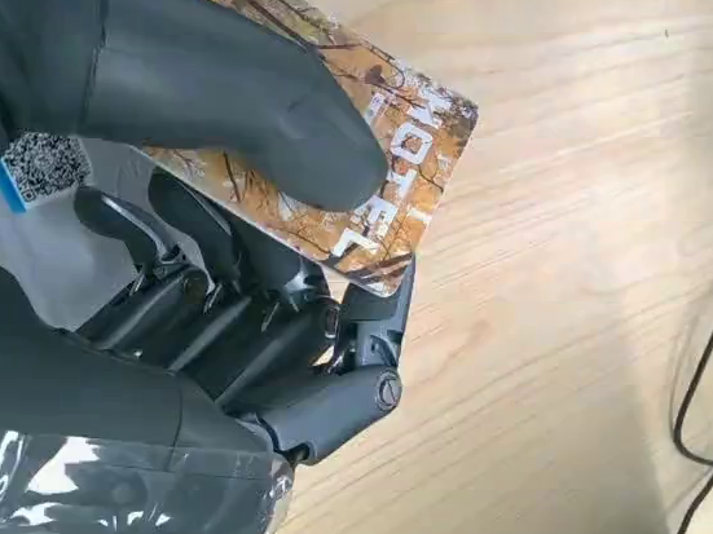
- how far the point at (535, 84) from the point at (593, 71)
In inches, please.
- Approx. 1.8 inches.
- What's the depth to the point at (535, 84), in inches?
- Approx. 11.5 inches.
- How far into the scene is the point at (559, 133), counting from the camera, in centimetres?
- Approx. 30.3 centimetres.
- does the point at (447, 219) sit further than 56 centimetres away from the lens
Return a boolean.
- False
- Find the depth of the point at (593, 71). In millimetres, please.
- Approx. 311 millimetres.
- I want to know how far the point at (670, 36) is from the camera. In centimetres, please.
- Approx. 34.1 centimetres.
